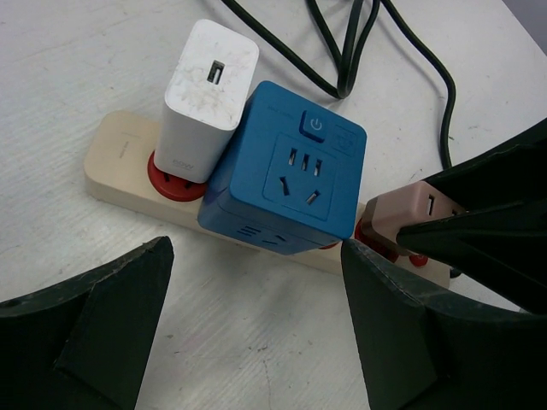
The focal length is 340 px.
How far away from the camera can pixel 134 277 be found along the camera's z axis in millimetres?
111

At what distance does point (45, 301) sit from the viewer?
0.254ft

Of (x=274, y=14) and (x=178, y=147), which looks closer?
(x=178, y=147)

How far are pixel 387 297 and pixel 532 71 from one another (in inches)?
19.71

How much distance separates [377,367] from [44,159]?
0.198 meters

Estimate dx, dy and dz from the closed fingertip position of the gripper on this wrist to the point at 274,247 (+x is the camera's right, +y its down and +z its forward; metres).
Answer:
(0.009, 0.004, 0.031)

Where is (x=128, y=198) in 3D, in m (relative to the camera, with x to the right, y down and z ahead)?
(-0.076, -0.005, 0.184)

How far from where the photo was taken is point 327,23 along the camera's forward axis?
30.9cm

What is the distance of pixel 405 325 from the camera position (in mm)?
80

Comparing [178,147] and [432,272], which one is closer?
[178,147]

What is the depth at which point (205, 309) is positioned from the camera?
0.200m

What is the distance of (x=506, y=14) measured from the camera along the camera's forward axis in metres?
0.446

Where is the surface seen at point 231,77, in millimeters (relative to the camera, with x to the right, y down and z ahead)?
(-16, -57, 145)

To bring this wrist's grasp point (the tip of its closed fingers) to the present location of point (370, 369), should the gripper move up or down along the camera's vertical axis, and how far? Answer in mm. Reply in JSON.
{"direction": "down", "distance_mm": 35}

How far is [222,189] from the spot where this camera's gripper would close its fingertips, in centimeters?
2.9

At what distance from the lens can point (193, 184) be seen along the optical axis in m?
0.190

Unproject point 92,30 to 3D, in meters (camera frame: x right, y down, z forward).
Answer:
(-0.116, -0.118, 0.221)

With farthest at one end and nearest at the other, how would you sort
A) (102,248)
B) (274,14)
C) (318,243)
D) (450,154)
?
1. (450,154)
2. (274,14)
3. (102,248)
4. (318,243)

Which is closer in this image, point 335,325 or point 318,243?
point 318,243

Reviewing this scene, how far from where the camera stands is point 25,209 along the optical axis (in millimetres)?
179

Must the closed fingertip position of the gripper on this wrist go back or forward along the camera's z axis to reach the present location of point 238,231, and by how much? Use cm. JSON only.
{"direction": "forward", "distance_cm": 2.0}

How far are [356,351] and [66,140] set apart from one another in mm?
230

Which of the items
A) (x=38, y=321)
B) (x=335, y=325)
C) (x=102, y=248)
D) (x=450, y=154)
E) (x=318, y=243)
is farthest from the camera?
(x=450, y=154)

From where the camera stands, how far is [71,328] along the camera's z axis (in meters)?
0.076

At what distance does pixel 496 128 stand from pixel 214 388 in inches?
15.05

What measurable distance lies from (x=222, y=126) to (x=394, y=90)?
0.242m

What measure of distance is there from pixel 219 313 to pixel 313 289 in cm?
6.7
